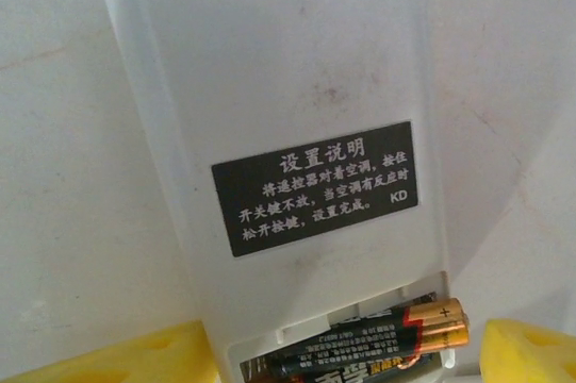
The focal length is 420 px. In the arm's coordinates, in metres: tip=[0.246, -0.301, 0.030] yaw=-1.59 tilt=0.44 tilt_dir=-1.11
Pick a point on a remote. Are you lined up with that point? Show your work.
Remote: pixel (319, 69)
Spot straight below the gripper: (348, 341)
Gap right in the image ≈ -0.008 m
Gap up in the image ≈ 0.059 m
Image right, in the arm's axes = (cos(yaw), sin(yaw)) = (cos(-1.59), sin(-1.59)) = (-0.019, -1.000)
Image up, in the arm's axes = (-sin(yaw), cos(yaw)) = (1.000, -0.019)
Move = gap right · image right + gap up · image up = -0.008 · (-0.019, -1.000) + 0.059 · (1.000, -0.019) = (0.059, 0.007) m
Target = tip + move = (0.246, -0.301) + (0.059, 0.007) = (0.305, -0.294) m
Length of the move = √(0.059² + 0.007²) = 0.059 m
Lined up (within 0.02 m)? 0.059 ≥ 0.02, so no
